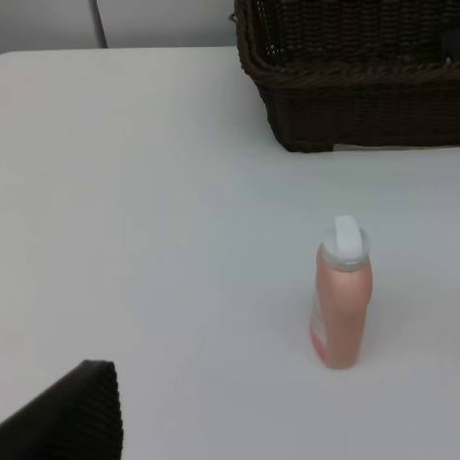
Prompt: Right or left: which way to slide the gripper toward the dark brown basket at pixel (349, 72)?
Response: Right

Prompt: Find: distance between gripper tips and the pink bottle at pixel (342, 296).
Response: 21.9 cm

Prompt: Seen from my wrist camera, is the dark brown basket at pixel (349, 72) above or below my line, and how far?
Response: Up: 1.4 cm

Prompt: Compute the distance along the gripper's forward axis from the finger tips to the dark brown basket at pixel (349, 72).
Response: 36.1 cm

